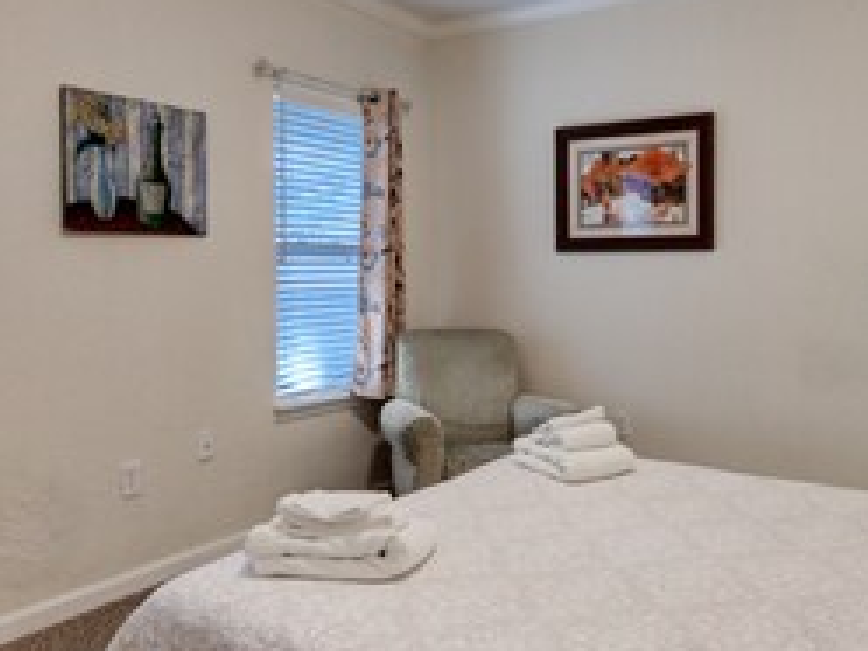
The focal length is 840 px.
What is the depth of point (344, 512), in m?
1.624
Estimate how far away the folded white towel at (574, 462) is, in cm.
232.6
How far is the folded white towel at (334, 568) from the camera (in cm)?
156.7
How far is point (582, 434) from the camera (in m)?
2.402
